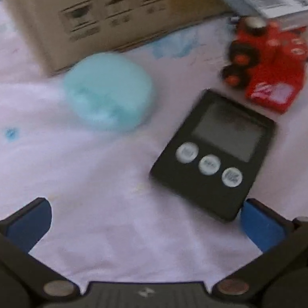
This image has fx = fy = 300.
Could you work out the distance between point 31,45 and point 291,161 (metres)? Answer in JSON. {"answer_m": 0.172}
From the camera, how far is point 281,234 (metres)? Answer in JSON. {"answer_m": 0.098}
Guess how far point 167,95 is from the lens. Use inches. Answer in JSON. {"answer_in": 7.2}
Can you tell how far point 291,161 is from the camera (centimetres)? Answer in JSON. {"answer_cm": 16.2}
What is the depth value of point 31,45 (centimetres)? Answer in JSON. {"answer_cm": 16.2}
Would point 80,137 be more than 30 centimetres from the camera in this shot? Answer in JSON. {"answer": false}
